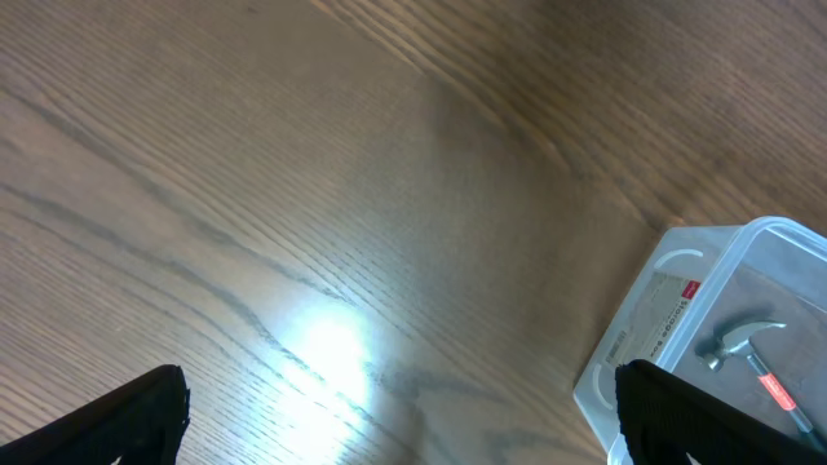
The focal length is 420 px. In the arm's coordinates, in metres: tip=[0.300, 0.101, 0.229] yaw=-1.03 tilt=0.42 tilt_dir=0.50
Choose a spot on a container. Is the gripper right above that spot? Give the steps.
Container: at (725, 275)
Spot straight below the gripper: (409, 263)
Gap right in the picture ≈ 0.182 m
Gap up in the picture ≈ 0.006 m, ignoring height (the point only appears below the landing spot because of the viewpoint)
Picture right, in the arm's axes = (cos(yaw), sin(yaw)) = (cos(-1.03), sin(-1.03)) = (0.515, -0.857)
Picture up, in the arm's axes = (-sin(yaw), cos(yaw)) = (0.857, 0.515)
Move = gap right * picture right + gap up * picture up = 0.182 * (0.515, -0.857) + 0.006 * (0.857, 0.515) = (0.099, -0.153) m
Target = tip + move = (0.300, 0.101) + (0.099, -0.153) = (0.399, -0.052) m
Distance to move = sqrt(0.099^2 + (-0.153)^2) = 0.182 m
Lined up (within 0.02 m)? 0.182 >= 0.02, so no
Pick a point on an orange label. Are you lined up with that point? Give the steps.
Orange label: at (770, 382)
Spot straight below the gripper: (409, 263)
Gap right in the picture ≈ 0.291 m
Gap up in the picture ≈ -0.092 m
Picture right, in the arm's axes = (cos(yaw), sin(yaw)) = (cos(-1.03), sin(-1.03)) = (0.515, -0.857)
Picture up, in the arm's axes = (-sin(yaw), cos(yaw)) = (0.857, 0.515)
Move = gap right * picture right + gap up * picture up = 0.291 * (0.515, -0.857) + (-0.092) * (0.857, 0.515) = (0.071, -0.297) m
Target = tip + move = (0.300, 0.101) + (0.071, -0.297) = (0.371, -0.196) m
Distance to move = sqrt(0.071^2 + (-0.297)^2) = 0.305 m
Lined up (within 0.02 m)? 0.305 >= 0.02, so no
